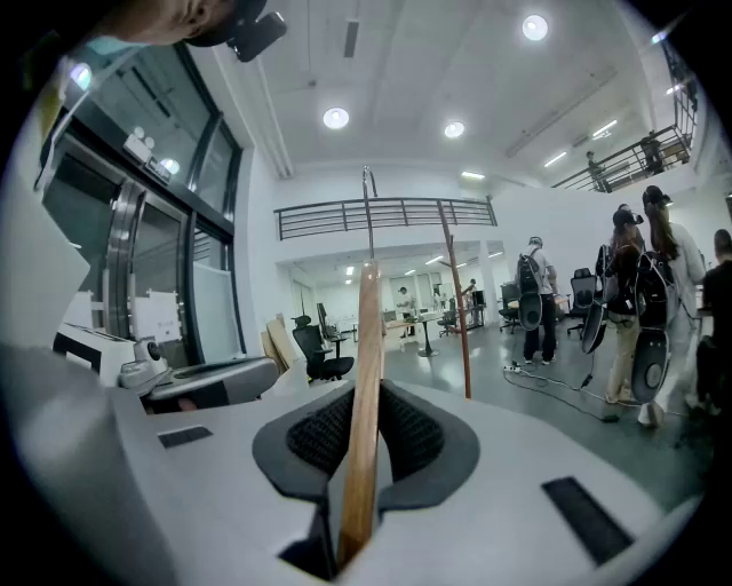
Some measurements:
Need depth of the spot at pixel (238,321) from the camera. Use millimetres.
2448 millimetres

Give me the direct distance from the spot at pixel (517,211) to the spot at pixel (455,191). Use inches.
82.9 inches

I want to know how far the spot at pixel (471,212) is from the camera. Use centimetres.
486.9 centimetres

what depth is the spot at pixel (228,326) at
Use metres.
2.274 metres

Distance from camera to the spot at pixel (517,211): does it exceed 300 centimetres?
yes

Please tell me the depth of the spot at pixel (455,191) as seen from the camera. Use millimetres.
5005 millimetres

